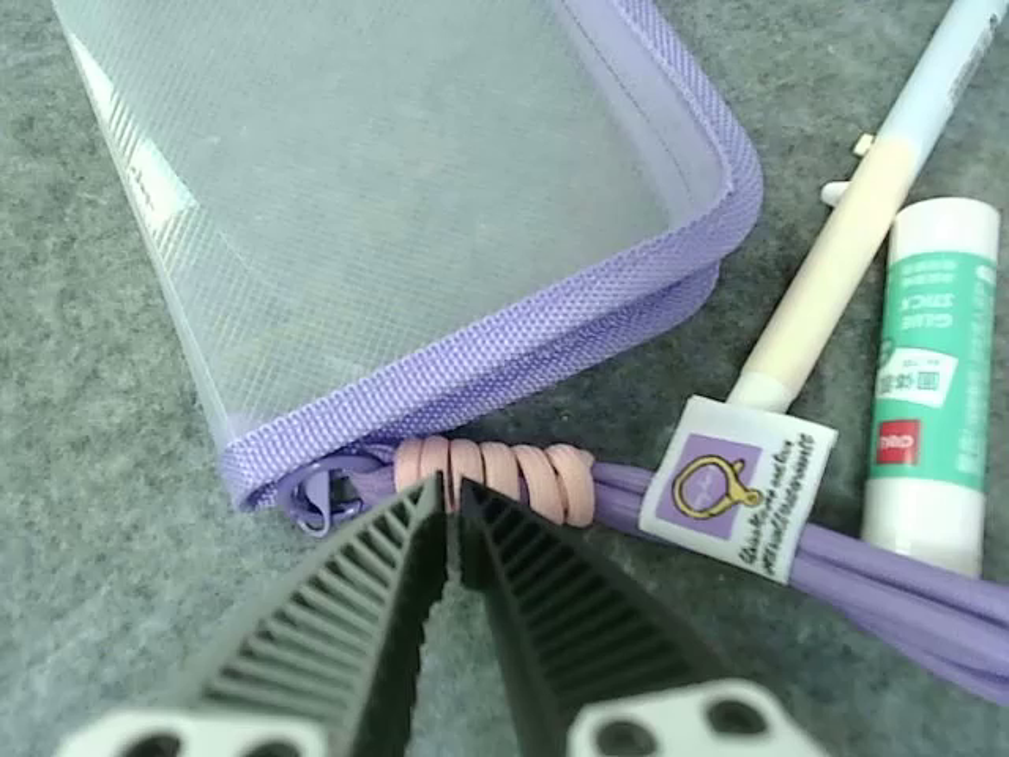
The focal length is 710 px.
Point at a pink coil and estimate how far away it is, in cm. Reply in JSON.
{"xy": [497, 475], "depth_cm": 14.6}
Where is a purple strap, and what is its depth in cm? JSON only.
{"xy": [899, 592], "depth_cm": 12.5}
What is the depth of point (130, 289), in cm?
17.3
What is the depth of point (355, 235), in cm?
17.4
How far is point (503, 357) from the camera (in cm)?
14.0
